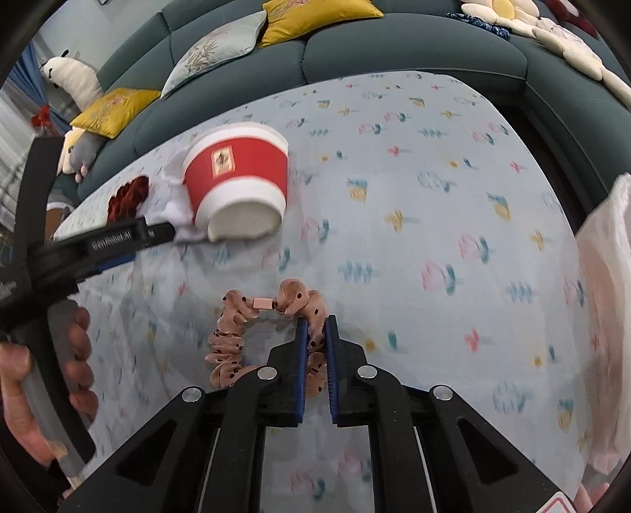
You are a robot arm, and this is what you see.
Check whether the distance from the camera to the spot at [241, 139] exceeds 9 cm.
yes

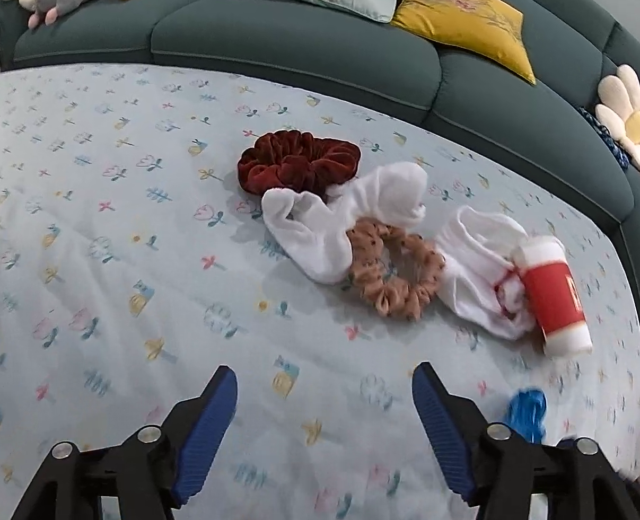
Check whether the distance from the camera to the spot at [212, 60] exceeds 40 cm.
yes

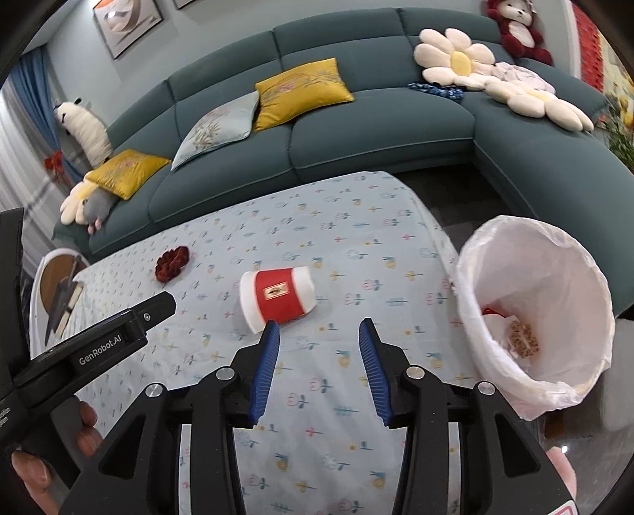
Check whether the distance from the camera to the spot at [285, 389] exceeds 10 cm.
yes

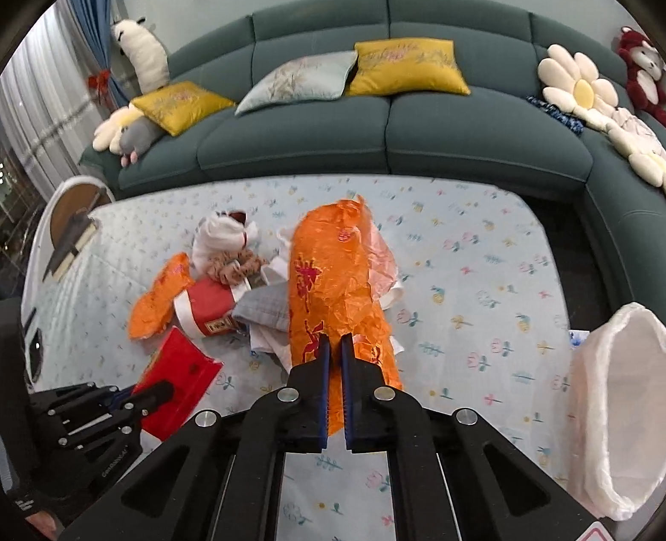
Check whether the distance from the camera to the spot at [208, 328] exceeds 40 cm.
no

